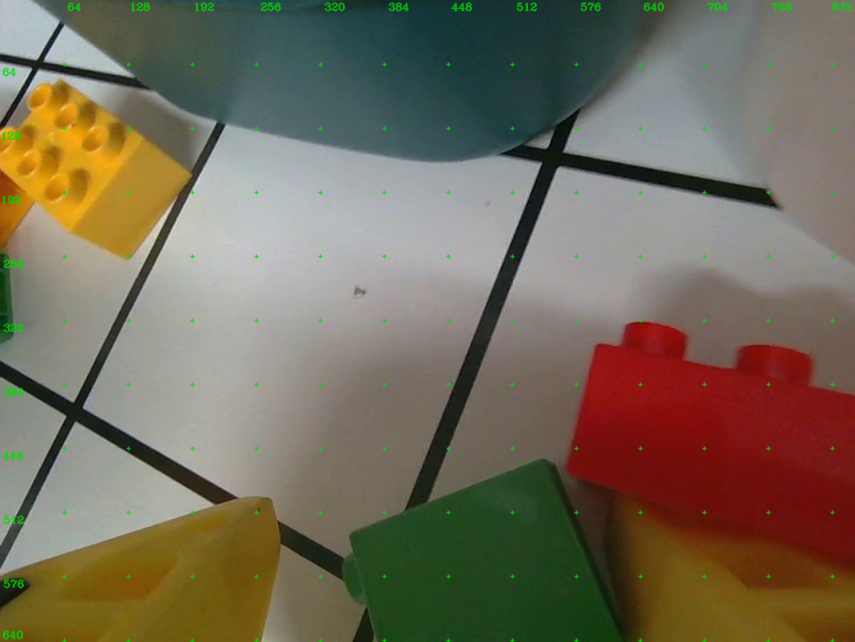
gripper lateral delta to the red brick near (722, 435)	right 0.036 m
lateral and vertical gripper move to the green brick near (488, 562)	right 0.008 m, down 0.000 m
